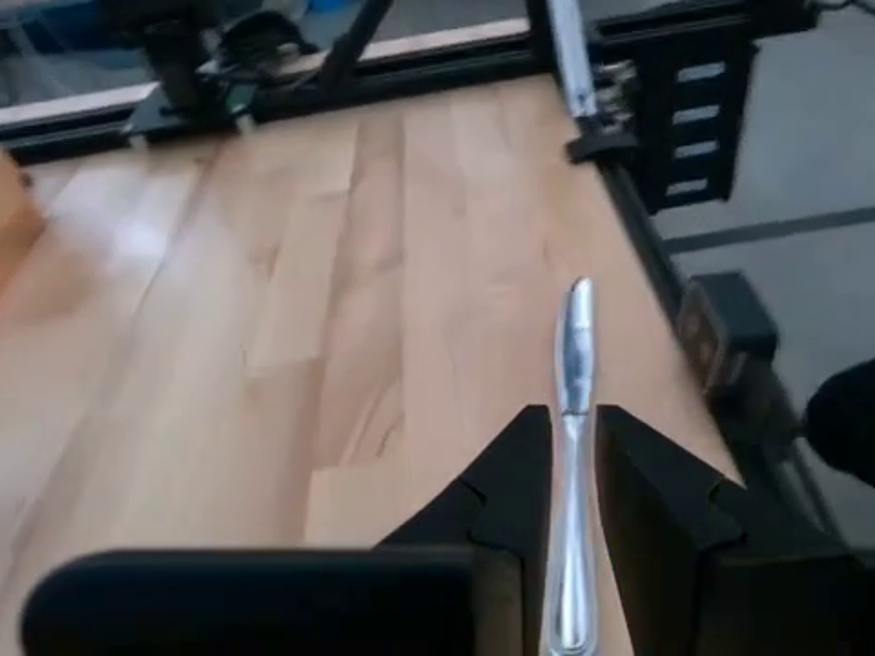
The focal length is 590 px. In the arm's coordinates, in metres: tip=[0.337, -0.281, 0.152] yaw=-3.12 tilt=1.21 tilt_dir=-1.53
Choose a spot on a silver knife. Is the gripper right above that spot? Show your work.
Silver knife: pixel (571, 604)
Spot straight below the gripper: below the picture
Gap right in the picture: about 0.001 m
Gap up in the picture: about 0.033 m
Picture right, in the arm's axes = (cos(yaw), sin(yaw)) = (cos(-3.12), sin(-3.12)) = (-1.000, -0.022)
Picture up, in the arm's axes = (-sin(yaw), cos(yaw)) = (0.022, -1.000)
Move = gap right * picture right + gap up * picture up = 0.001 * (-1.000, -0.022) + 0.033 * (0.022, -1.000) = (0.000, -0.033) m
Goal = tip + move = (0.337, -0.281) + (0.000, -0.033) = (0.337, -0.314) m
Length of the move = sqrt(0.000^2 + (-0.033)^2) = 0.033 m
Lined up (within 0.02 m)? 0.033 >= 0.02, so no
